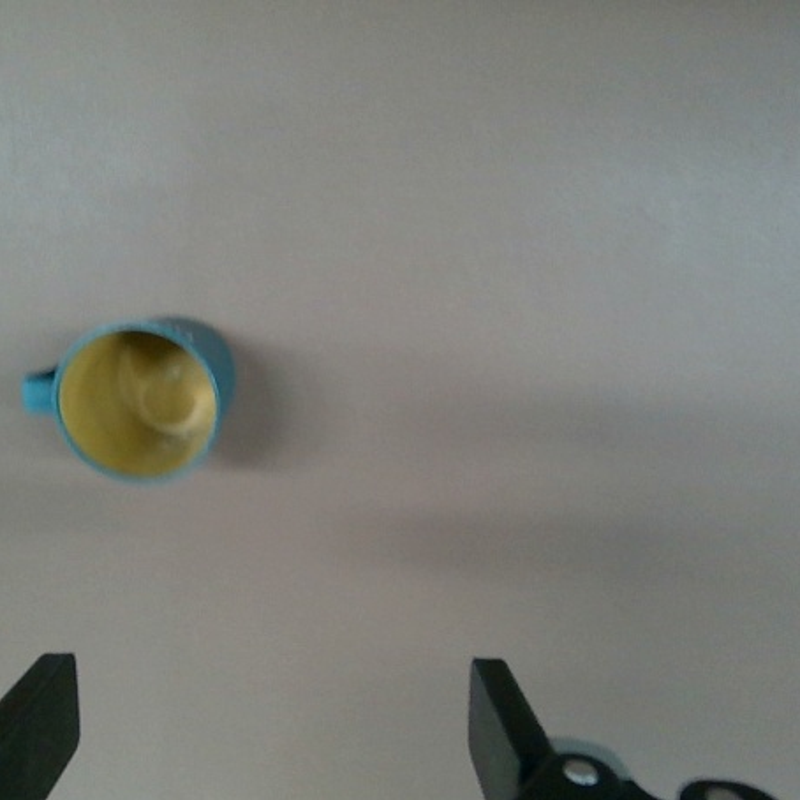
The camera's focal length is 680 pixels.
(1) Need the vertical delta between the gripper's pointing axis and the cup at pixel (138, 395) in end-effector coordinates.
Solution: 4.7 cm up
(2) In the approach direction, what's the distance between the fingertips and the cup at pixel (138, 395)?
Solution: 27.8 cm
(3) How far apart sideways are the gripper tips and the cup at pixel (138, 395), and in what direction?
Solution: 10.5 cm to the left
